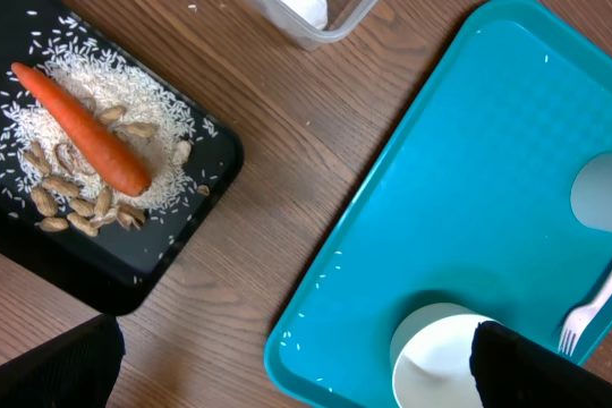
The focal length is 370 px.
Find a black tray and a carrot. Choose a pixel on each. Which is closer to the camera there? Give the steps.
Black tray: at (107, 268), depth ≈ 32.9 cm
Carrot: at (121, 170), depth ≈ 27.9 cm
Compare the depths: 27.9 < 32.9
Answer: carrot
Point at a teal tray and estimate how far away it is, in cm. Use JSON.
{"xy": [459, 231], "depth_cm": 34.9}
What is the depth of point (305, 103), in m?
0.32
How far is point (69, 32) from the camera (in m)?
0.28
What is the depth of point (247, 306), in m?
0.35
